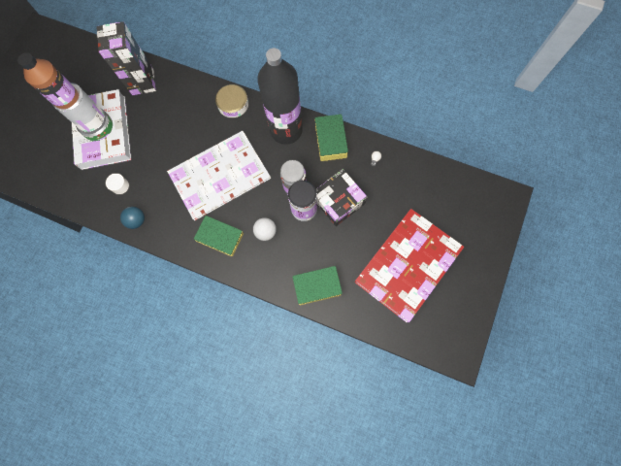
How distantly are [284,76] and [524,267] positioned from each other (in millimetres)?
1373

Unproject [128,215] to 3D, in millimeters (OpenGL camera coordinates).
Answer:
(-446, 44, -1040)

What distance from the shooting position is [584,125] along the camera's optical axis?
191.1 cm

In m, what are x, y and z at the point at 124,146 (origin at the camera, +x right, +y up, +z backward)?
(-0.489, 0.229, -1.116)

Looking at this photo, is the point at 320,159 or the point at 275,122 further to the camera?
the point at 320,159

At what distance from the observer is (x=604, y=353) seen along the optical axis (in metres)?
1.672

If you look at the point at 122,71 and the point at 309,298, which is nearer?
the point at 309,298

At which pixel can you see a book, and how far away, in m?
(218,175), 1.108 m

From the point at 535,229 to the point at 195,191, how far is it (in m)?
1.439

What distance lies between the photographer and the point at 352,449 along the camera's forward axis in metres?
1.612

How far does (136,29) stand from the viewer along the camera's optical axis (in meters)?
2.100

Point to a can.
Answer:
[232,101]

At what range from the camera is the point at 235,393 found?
1.672 m

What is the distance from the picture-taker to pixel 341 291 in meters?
1.000

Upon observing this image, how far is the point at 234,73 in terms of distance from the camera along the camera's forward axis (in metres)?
2.025

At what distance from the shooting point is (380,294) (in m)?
1.007

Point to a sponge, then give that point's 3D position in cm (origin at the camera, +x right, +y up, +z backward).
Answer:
(218, 236), at (-22.8, -0.8, -105.3)

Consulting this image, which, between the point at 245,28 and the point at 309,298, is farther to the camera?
the point at 245,28

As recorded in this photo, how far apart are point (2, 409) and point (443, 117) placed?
2.219 metres

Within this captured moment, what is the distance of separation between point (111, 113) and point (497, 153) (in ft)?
5.122
